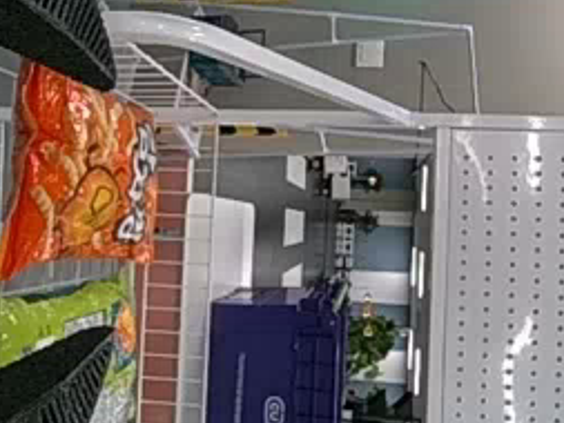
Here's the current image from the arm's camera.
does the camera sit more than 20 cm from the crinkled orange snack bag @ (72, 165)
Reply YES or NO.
YES
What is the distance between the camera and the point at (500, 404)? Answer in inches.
19.8 in
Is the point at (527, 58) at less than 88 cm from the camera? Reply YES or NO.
NO
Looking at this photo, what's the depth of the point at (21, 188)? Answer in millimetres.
336 mm
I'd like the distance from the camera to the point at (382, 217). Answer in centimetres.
992.0 cm
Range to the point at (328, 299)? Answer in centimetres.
115.5 cm
